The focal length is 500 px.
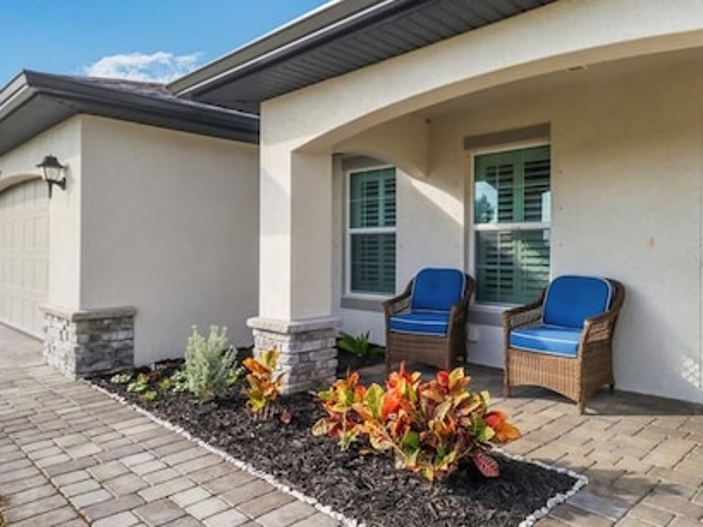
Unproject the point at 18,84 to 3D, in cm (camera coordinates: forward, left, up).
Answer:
(522, 323, 174)

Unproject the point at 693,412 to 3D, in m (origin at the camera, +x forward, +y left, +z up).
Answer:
(3.66, -2.71, -1.18)

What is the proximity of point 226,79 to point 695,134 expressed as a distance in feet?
13.0

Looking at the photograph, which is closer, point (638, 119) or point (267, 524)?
point (267, 524)

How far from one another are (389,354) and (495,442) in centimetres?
272

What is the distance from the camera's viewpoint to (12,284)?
8.73 m

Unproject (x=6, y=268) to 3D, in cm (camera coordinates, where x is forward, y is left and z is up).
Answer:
(906, 584, -10)

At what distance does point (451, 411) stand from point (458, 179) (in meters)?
3.54

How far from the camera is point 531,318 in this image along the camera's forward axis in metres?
4.53

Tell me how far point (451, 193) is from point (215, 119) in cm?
288

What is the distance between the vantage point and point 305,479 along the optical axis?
9.30 ft

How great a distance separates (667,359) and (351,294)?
406 cm

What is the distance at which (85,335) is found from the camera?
5.36m

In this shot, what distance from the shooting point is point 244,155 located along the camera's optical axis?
6.61 metres

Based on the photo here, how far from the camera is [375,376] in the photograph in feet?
16.9

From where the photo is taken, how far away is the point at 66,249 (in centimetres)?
562

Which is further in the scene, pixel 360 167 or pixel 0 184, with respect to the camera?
pixel 0 184

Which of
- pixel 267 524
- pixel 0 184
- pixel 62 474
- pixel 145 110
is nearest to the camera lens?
pixel 267 524

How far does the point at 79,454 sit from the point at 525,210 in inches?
172

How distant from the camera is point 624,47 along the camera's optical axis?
2.52 metres

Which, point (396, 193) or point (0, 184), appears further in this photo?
point (0, 184)

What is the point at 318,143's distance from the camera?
432 cm

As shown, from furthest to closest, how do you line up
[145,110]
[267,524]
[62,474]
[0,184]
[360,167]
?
[0,184]
[360,167]
[145,110]
[62,474]
[267,524]
